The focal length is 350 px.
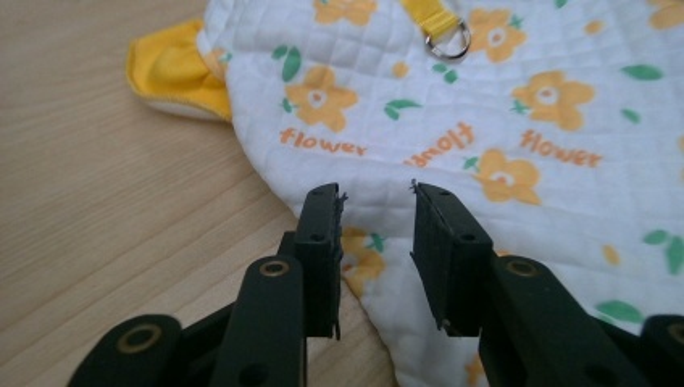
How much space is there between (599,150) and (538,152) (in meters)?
0.022

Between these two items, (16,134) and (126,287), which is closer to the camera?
(126,287)

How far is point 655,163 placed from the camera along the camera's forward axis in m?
0.118

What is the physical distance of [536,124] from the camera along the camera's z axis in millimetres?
135

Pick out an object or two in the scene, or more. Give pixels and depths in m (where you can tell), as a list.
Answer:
- white fabric [486,105]: 0.133 m
- metal ring [450,39]

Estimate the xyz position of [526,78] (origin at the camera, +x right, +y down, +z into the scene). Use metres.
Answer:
(0.078, -0.049, 0.148)

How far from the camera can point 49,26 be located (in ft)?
0.596

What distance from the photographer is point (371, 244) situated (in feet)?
0.345

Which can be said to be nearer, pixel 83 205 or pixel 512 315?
pixel 512 315

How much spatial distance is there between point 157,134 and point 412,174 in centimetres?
11.3

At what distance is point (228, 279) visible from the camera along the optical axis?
12.5 cm

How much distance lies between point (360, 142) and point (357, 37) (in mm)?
46

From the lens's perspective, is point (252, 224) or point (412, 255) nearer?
point (412, 255)

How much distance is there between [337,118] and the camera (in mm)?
126

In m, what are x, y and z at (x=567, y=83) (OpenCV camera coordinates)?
(0.095, -0.047, 0.146)

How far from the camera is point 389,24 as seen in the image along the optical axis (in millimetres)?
146

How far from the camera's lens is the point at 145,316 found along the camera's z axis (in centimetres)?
6.0

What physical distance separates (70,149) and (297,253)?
0.135 m
